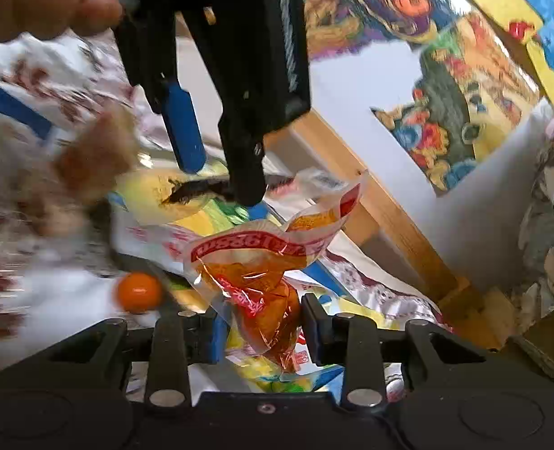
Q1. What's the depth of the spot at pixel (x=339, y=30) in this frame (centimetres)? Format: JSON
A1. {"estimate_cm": 62.1}

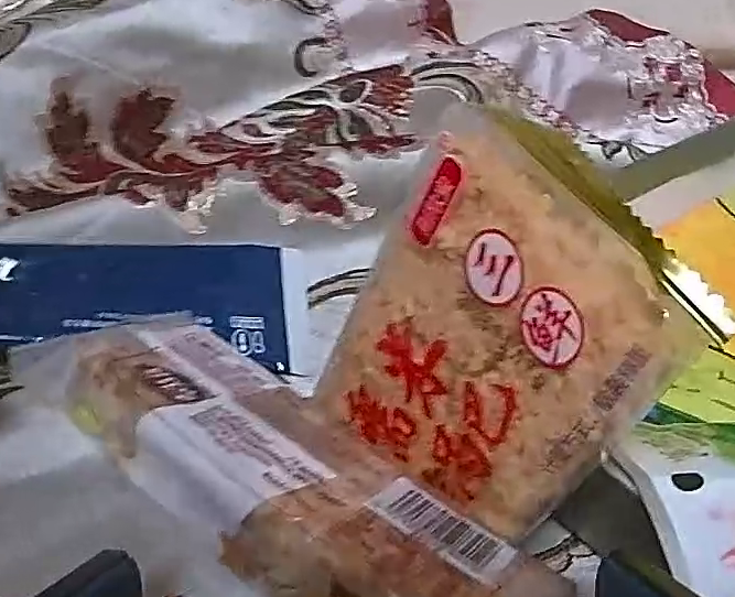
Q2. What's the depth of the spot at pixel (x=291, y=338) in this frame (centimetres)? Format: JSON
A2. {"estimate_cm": 25.5}

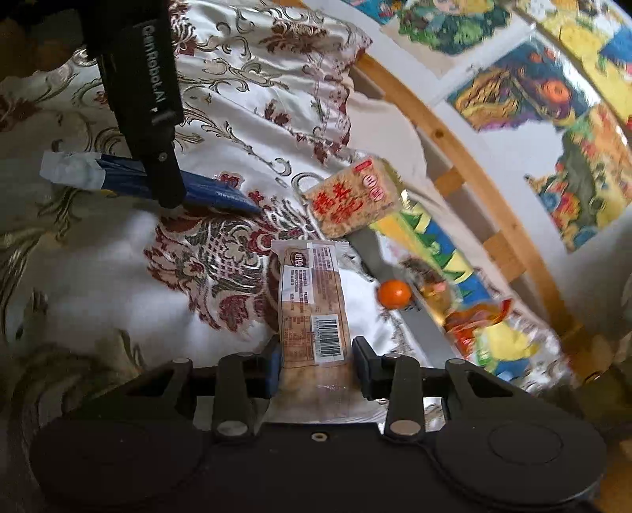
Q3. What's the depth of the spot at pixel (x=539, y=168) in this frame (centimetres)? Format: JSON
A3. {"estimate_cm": 55.5}

